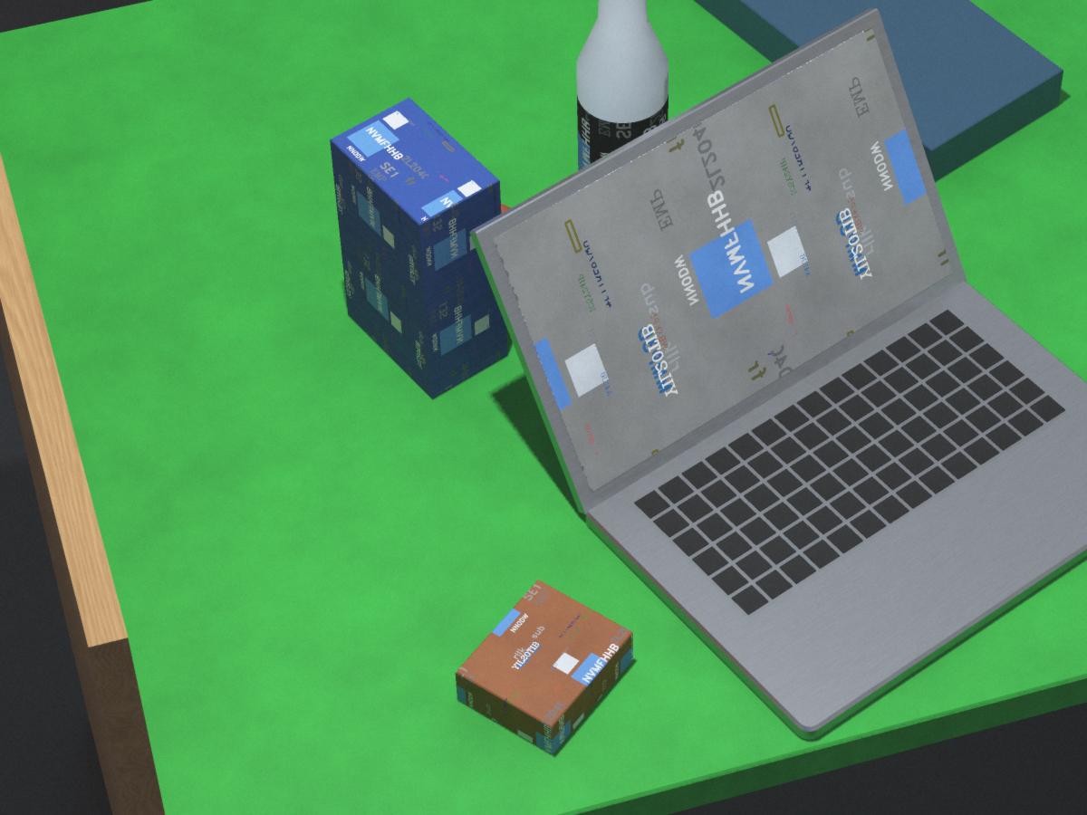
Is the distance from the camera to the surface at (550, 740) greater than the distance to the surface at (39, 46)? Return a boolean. false
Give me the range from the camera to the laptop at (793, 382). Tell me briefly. Roughly 196 cm.
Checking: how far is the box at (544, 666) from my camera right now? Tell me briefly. I'd say 180 cm.
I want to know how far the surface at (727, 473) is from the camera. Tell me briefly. It's 191 cm away.
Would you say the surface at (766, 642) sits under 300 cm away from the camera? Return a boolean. true
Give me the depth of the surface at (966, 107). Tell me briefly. It's 209 cm away.
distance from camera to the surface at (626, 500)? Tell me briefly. Depth: 190 cm.
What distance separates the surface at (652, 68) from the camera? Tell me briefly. Roughly 195 cm from the viewpoint.
